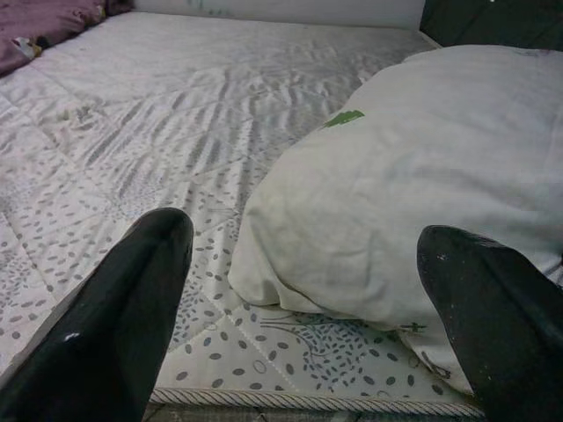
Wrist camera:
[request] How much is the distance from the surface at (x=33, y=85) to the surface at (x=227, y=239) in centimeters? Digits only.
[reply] 61.0
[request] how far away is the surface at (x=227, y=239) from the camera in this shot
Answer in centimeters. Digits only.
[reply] 40.0
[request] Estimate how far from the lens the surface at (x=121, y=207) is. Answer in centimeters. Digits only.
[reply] 43.2
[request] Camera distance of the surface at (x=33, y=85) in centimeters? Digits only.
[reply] 71.5
